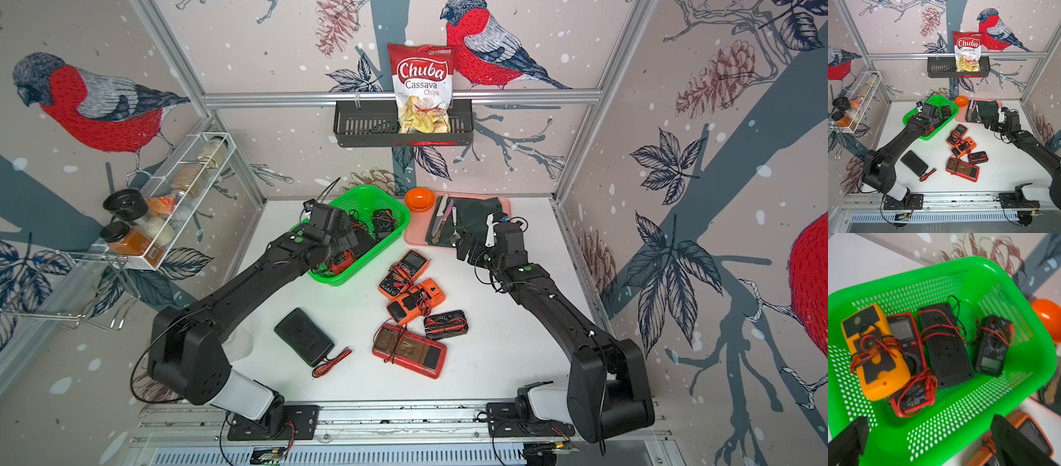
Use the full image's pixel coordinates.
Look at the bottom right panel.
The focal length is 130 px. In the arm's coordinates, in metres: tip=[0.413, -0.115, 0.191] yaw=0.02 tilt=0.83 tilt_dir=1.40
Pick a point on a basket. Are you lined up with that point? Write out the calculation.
Basket: at (1044, 354)
Where the gripper would land if lowered straight down: (914, 407)
Gap right in the image ≈ 0.236 m
Gap up in the image ≈ 0.084 m
Image right, in the arm's axes = (cos(yaw), sin(yaw)) = (cos(0.02), sin(0.02)) = (1.000, 0.020)
Image up, in the arm's axes = (-sin(yaw), cos(yaw)) = (-0.020, 1.000)
Move = gap right · image right + gap up · image up = 0.236 · (1.000, 0.020) + 0.084 · (-0.020, 1.000) = (0.234, 0.089) m
Target = tip + move = (0.413, -0.115) + (0.234, 0.089) = (0.647, -0.026) m
Distance to move = √(0.234² + 0.089²) = 0.250 m
Lined up (within 0.02 m)? 0.250 ≥ 0.02, so no
